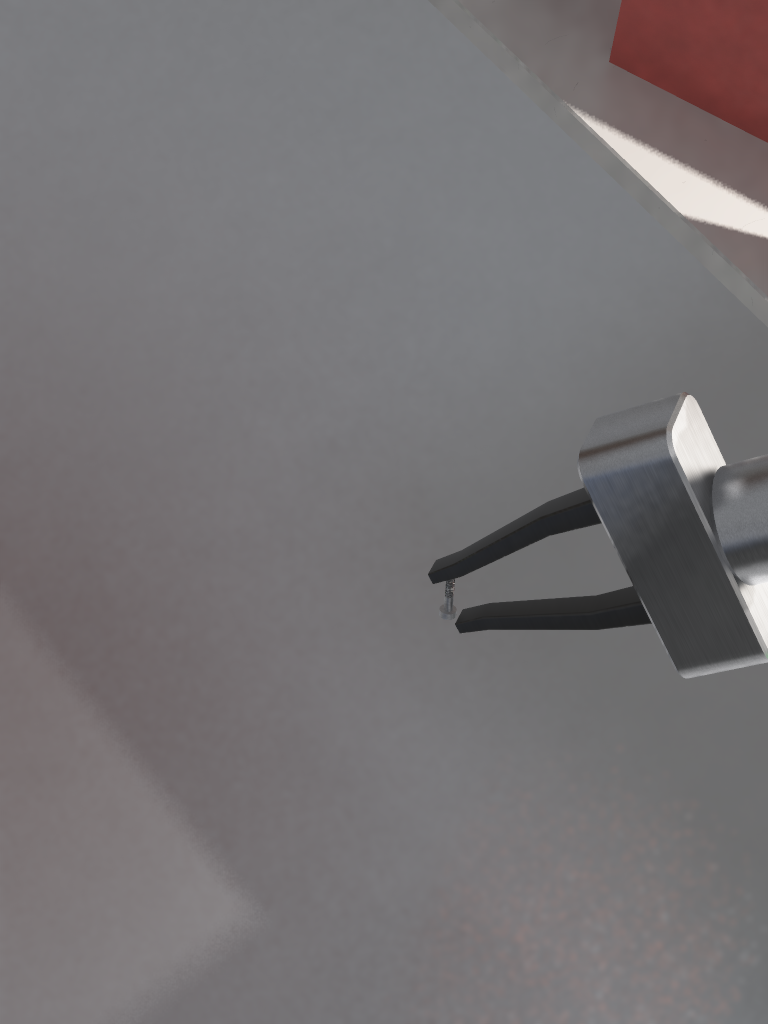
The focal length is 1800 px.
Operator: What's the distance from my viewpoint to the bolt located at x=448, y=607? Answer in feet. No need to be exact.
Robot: ~3 feet
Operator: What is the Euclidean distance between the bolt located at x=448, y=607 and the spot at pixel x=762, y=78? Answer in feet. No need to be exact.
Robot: ~2 feet
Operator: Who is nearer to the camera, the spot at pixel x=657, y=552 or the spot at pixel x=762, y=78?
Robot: The spot at pixel x=657, y=552
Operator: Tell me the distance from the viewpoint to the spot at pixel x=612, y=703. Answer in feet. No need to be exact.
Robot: ~6 feet
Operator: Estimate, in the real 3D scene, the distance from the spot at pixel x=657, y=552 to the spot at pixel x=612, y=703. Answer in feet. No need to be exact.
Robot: ~3 feet
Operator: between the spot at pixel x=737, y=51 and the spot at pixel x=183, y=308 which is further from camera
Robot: The spot at pixel x=183, y=308
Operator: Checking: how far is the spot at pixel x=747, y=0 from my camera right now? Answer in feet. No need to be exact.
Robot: ~4 feet
